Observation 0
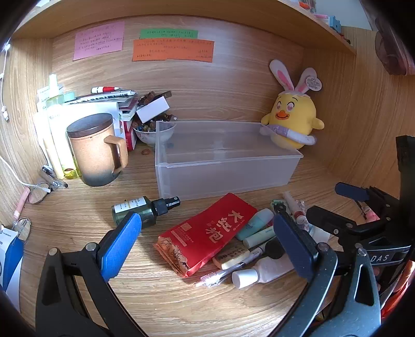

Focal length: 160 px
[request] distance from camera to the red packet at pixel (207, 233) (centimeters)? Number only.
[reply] 18.0
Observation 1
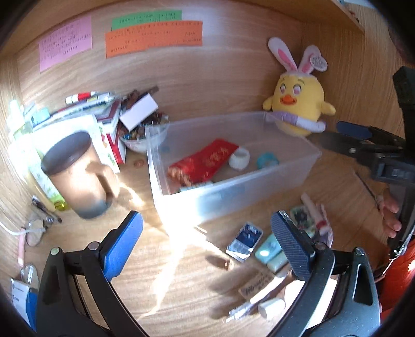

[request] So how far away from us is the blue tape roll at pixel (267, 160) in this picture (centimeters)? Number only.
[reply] 26.1
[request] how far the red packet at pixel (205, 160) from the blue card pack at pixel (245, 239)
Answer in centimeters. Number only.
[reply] 14.3
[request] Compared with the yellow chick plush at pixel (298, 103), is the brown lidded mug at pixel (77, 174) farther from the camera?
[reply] no
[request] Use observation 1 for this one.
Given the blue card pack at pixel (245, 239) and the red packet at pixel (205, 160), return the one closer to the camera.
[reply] blue card pack
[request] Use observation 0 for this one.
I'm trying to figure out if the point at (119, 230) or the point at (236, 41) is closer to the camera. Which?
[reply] point at (119, 230)
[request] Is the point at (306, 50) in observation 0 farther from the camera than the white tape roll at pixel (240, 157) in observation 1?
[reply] yes
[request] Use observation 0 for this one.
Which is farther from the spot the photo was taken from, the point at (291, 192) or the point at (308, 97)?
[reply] point at (308, 97)
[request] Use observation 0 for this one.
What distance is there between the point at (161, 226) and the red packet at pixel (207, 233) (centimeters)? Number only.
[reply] 6.9
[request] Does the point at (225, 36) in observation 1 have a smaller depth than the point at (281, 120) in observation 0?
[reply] yes
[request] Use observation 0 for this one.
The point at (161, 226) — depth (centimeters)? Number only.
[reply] 20.6
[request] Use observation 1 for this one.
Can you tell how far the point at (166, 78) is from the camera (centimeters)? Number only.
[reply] 30.7
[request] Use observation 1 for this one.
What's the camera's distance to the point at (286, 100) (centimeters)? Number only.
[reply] 33.4
